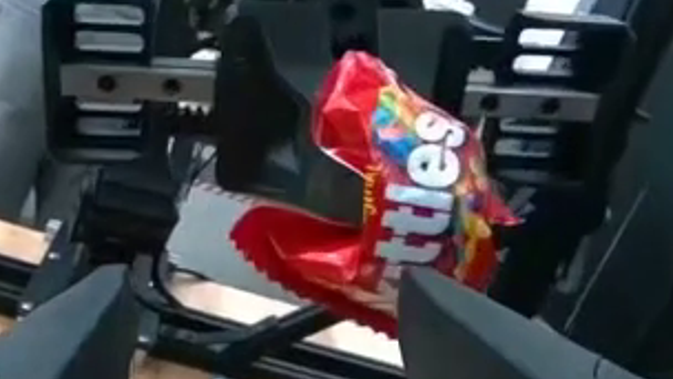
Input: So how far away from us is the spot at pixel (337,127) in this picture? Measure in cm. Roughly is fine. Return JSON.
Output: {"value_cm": 16}
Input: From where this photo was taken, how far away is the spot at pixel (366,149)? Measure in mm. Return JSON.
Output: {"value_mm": 154}
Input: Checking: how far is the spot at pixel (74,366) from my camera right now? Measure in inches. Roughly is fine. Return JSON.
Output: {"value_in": 3}
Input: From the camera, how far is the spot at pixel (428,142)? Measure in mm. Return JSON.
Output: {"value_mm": 154}
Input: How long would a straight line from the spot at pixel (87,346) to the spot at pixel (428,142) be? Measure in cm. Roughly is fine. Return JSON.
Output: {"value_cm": 10}
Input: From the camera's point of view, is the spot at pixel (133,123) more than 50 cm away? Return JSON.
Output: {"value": false}
